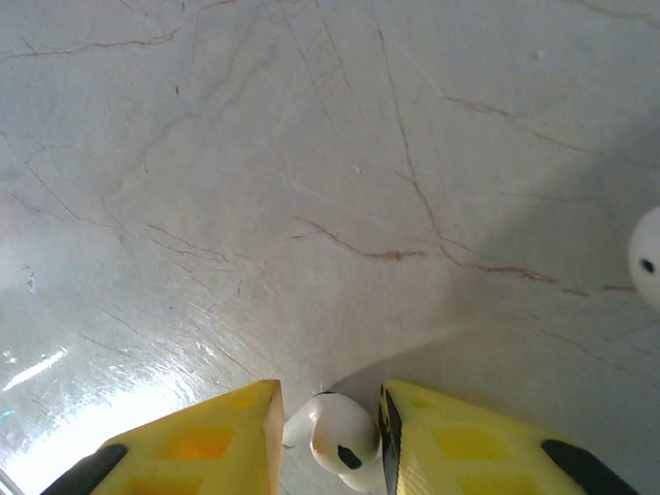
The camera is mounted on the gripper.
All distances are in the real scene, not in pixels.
distance from the point at (x=86, y=60) to the point at (x=634, y=414):
151 mm
the worktop at (x=308, y=155) depth (from camera):
86 mm
the point at (x=163, y=356) vs the point at (x=532, y=368) nearer:
the point at (x=532, y=368)
sensor-to-point at (x=634, y=414) distance:
68 mm
straight-line distance the point at (x=474, y=309) to the point at (x=163, y=356):
101 mm
depth of the point at (x=474, y=309):
77 mm
the point at (x=262, y=63) range from camera:
85 mm
the point at (x=86, y=60) z-depth:
113 mm
